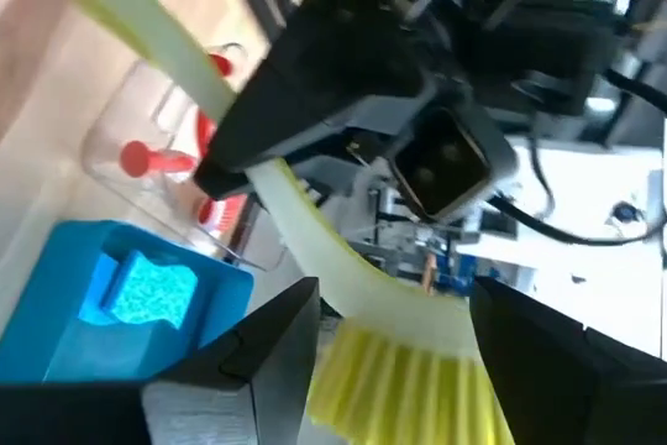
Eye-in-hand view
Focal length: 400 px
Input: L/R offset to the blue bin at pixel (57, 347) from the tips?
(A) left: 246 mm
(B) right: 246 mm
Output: A
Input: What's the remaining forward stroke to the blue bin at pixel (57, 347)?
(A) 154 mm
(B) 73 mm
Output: A
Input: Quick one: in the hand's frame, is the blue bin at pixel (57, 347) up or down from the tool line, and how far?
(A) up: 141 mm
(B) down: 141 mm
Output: B
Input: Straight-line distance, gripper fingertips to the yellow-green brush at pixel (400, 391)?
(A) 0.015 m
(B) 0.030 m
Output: B
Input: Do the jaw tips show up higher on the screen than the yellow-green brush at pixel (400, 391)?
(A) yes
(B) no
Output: A
